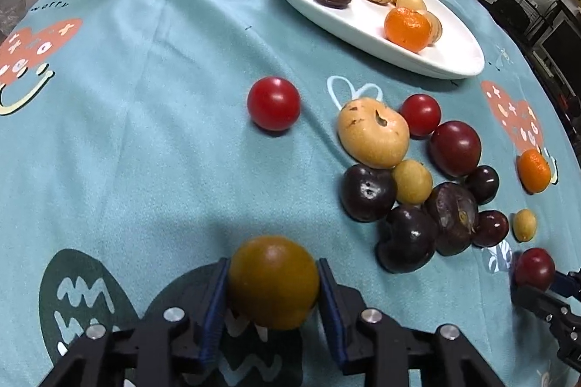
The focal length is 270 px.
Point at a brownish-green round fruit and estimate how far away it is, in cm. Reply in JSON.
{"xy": [272, 274], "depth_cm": 9.5}
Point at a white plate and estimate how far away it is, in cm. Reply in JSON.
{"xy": [457, 56], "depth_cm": 21.9}
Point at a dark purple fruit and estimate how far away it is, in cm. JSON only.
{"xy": [408, 231], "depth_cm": 11.9}
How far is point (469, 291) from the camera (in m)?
0.13
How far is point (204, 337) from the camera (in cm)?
7.0
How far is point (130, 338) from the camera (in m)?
0.07
